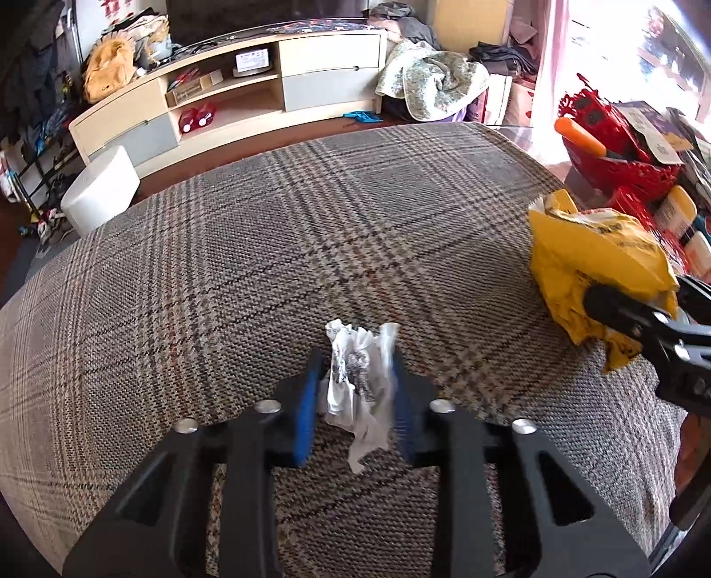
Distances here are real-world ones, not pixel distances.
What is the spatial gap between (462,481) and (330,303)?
11.1 centimetres

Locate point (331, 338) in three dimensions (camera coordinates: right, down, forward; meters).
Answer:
(-0.012, 0.024, 0.127)

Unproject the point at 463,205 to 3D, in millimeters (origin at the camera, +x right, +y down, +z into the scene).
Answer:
(84, -63, 194)

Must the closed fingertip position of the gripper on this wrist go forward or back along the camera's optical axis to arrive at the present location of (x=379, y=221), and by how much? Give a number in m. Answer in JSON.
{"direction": "forward", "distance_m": 0.050}

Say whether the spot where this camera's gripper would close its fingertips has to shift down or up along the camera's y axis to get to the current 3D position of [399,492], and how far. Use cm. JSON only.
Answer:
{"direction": "down", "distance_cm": 5.4}

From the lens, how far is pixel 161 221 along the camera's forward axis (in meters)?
0.182

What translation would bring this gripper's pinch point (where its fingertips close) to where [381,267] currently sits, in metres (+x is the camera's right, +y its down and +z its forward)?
(0.015, -0.046, 0.028)

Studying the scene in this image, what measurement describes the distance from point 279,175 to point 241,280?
0.107 metres

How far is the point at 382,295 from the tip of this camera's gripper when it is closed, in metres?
0.038

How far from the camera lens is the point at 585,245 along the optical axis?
102 millimetres

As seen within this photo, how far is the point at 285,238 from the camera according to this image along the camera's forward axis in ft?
0.559

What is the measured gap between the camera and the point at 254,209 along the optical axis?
0.612 feet

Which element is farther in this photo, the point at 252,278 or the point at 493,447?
the point at 252,278

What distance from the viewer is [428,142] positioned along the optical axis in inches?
9.90

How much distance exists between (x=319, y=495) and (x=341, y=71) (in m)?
1.346

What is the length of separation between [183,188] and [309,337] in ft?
0.629

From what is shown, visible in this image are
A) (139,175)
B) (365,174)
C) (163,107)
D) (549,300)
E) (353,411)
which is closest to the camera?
(353,411)

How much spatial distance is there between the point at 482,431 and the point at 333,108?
1.358m

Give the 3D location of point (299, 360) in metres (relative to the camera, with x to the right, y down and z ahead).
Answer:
(-0.027, 0.036, 0.127)

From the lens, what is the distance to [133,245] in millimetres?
168

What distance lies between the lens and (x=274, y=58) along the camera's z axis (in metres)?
0.813

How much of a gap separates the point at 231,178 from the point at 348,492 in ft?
0.790

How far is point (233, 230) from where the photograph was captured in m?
0.174

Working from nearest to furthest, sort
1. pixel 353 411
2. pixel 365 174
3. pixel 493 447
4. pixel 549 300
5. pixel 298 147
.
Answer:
pixel 493 447 → pixel 353 411 → pixel 549 300 → pixel 365 174 → pixel 298 147

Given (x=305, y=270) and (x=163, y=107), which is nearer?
(x=305, y=270)

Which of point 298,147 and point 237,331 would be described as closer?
point 237,331

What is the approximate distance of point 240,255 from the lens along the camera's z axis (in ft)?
0.531
